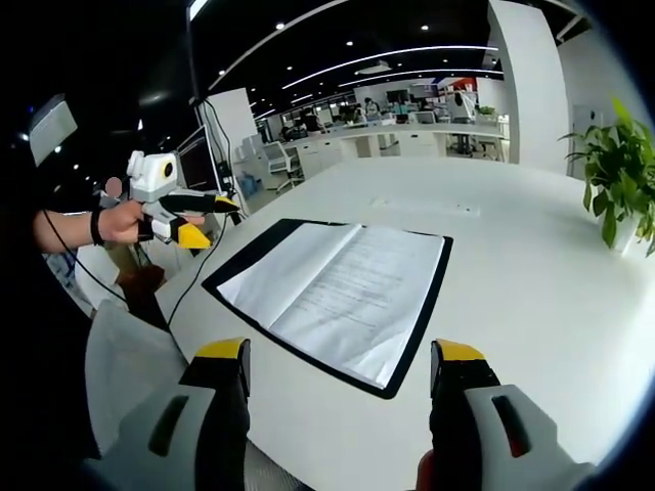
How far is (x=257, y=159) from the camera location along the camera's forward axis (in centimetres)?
347.3

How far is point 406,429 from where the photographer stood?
0.151 metres

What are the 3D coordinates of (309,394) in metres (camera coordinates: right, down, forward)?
(-0.031, 0.167, 0.209)

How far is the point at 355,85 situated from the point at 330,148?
3967 mm

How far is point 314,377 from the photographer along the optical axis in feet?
0.743

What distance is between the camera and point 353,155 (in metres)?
2.784

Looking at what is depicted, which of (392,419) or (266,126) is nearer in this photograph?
(392,419)

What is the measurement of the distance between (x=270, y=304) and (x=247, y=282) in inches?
4.03

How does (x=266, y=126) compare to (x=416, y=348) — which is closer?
(x=416, y=348)

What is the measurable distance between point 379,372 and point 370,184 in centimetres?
64.6

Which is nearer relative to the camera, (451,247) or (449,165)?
(451,247)

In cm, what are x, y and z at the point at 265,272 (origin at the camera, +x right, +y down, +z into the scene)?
(-14.6, 4.7, 42.8)

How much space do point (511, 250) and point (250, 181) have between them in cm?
423.9

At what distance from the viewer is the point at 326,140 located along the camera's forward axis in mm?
2556

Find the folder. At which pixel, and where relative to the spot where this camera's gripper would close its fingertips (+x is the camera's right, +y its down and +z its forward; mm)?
(338,292), offset (-1, 3, 202)

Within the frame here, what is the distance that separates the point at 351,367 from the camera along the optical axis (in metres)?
0.221

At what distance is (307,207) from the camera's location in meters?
0.683

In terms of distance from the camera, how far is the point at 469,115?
3030 mm
